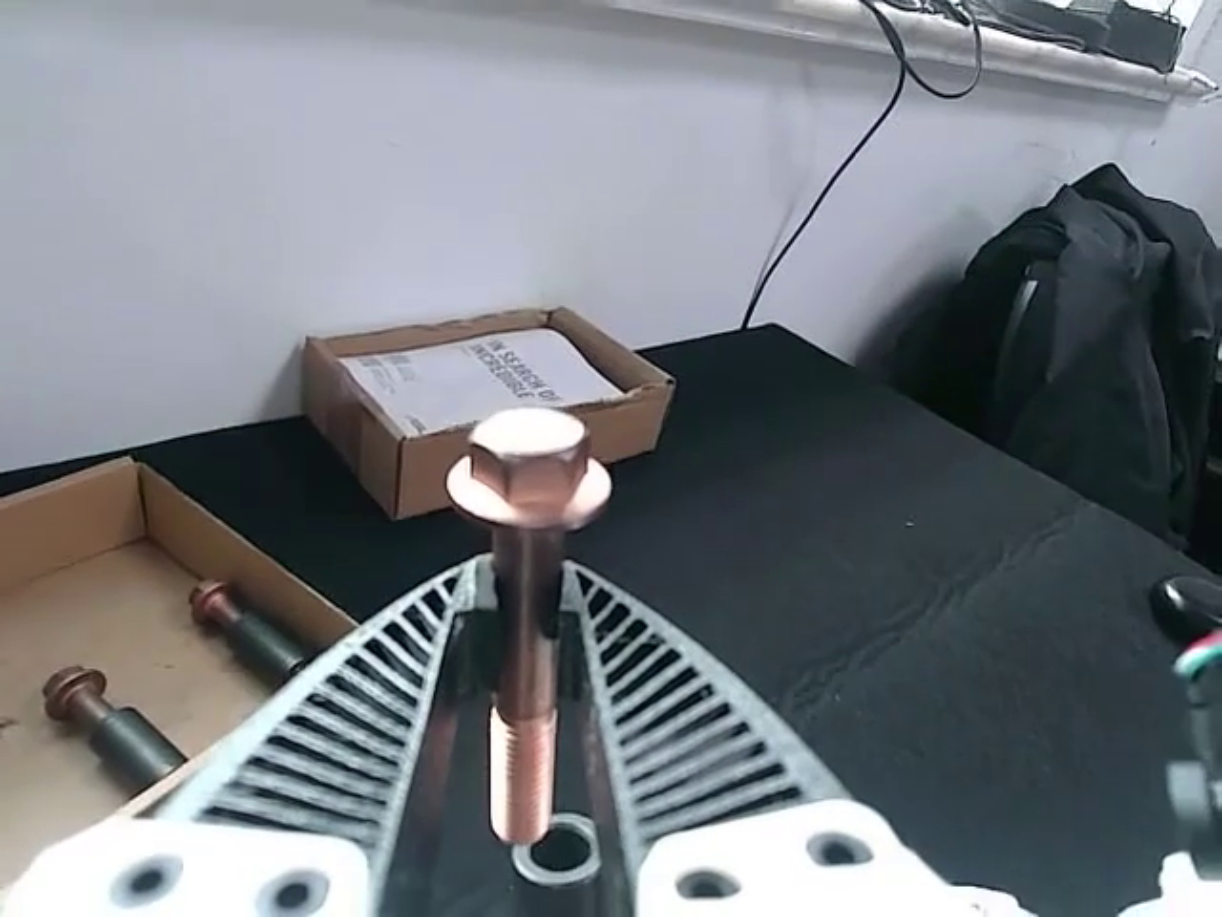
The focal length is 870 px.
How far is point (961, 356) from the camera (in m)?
1.19
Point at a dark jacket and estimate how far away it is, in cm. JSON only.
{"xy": [1072, 352], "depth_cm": 107.2}
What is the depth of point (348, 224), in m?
0.57
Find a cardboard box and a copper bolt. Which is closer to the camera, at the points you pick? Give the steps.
Cardboard box: pixel (401, 469), depth ≈ 52.8 cm
Copper bolt: pixel (73, 692), depth ≈ 38.2 cm
Comparison: 38.2 < 52.8
Closer: copper bolt
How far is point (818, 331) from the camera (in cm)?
105.8
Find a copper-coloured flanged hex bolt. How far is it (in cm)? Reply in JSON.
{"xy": [527, 478], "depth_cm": 12.0}
